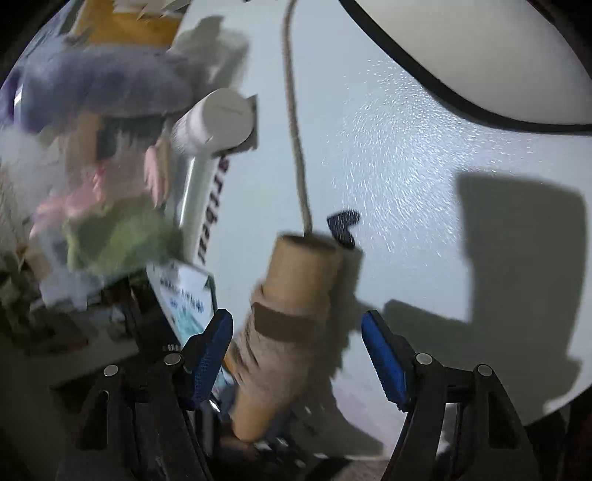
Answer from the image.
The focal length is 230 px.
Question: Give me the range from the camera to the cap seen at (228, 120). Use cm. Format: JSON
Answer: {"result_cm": 13.2}

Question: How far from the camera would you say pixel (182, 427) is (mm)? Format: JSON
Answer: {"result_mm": 42}

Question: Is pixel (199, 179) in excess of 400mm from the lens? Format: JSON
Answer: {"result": false}

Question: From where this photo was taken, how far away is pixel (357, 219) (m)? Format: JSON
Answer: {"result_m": 0.121}

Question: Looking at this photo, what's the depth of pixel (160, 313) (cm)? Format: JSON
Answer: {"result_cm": 139.7}

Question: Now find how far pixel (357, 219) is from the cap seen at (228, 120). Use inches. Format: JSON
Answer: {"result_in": 4.3}

